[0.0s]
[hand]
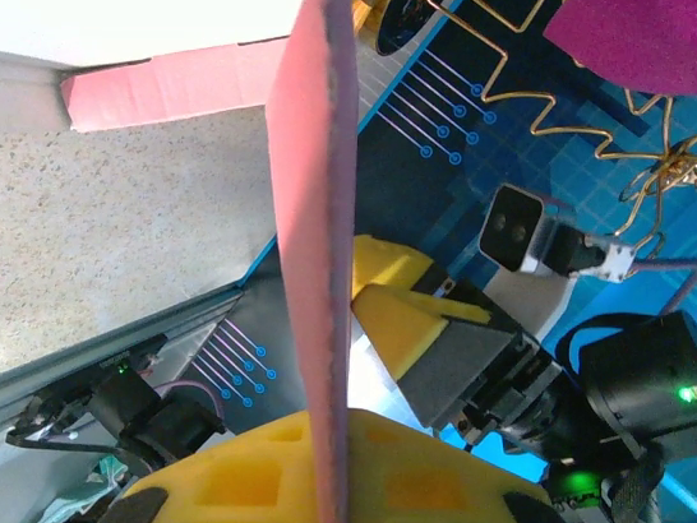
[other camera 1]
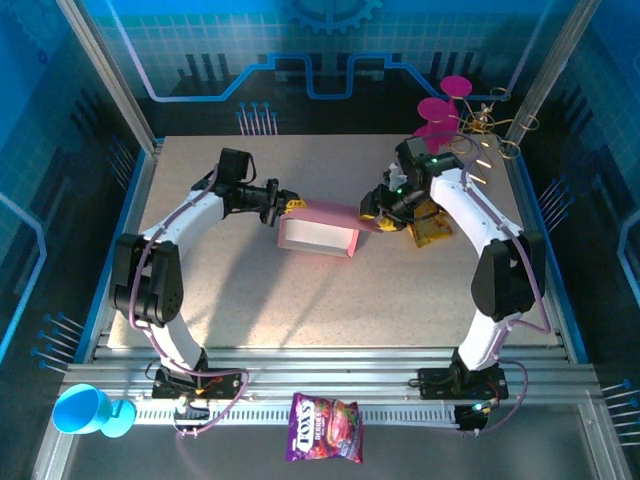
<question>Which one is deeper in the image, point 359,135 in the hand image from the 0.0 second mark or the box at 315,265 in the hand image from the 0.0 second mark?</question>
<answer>Point 359,135 in the hand image from the 0.0 second mark</answer>
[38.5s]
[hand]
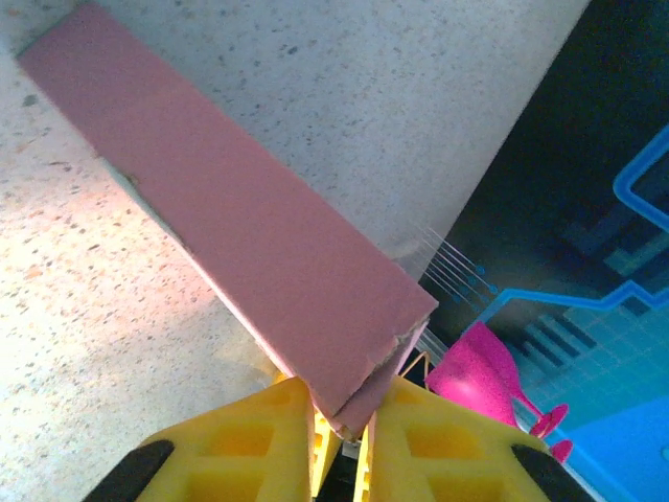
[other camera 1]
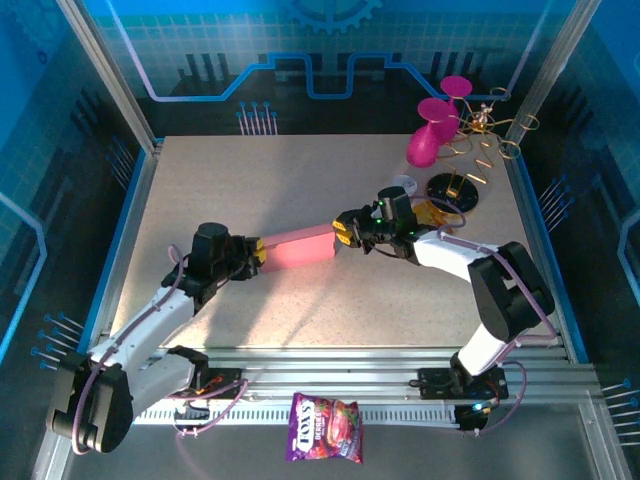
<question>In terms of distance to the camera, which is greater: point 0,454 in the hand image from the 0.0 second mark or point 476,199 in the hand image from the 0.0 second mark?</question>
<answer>Point 476,199 in the hand image from the 0.0 second mark</answer>
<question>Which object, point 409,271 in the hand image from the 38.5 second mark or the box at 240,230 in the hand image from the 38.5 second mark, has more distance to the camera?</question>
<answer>Point 409,271 in the hand image from the 38.5 second mark</answer>
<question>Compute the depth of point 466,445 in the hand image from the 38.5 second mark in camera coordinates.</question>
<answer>6.7 centimeters</answer>
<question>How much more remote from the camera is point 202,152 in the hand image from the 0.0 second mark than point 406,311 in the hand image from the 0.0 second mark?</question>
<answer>16.8 centimeters</answer>
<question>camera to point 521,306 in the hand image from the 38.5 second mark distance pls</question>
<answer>71.4 centimeters</answer>
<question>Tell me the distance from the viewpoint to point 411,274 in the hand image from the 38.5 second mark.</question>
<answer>77.2 centimeters</answer>
